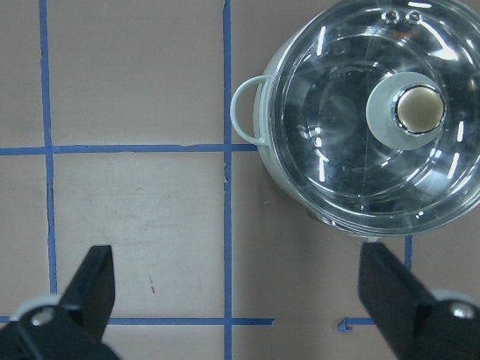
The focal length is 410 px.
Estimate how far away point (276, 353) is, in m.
0.55
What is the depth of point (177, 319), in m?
0.55
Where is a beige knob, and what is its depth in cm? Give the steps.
Pixel: (420, 108)
Edges: (403, 126), (437, 92)
Size in the image = sqrt((437 - 403)**2 + (126 - 92)**2) = 48 px
True size ~ 3.8 cm
Distance from the camera = focal length * true size / size in the image = 410 * 3.8 / 48 = 32.5 cm
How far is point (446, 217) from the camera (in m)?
0.40
